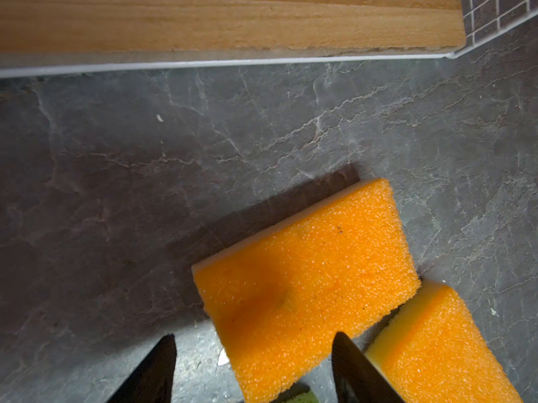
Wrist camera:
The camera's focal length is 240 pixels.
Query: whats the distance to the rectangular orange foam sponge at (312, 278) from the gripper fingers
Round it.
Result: I'd put it at 0.05 metres.
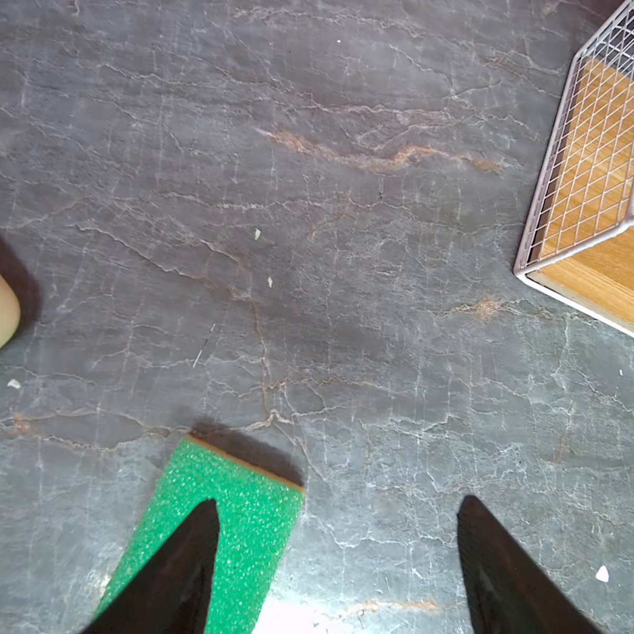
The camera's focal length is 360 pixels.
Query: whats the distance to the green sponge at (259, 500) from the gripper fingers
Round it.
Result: I'd put it at 0.09 metres.
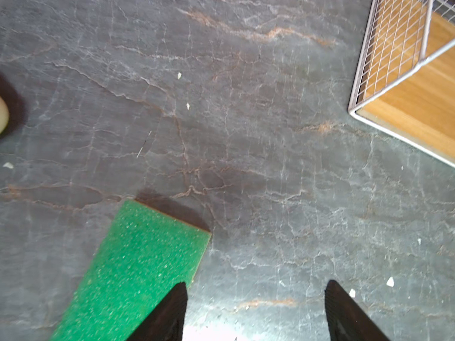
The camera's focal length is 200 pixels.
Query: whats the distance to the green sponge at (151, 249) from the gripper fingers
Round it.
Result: I'd put it at 0.09 metres.
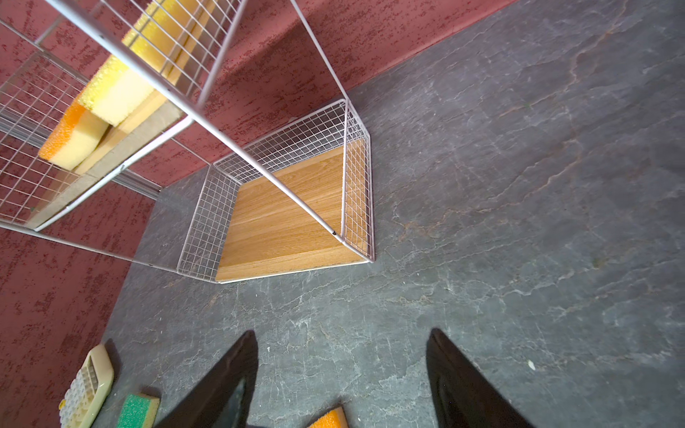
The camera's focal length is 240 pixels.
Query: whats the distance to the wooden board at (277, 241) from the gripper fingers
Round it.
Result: I'd put it at 0.31 metres.
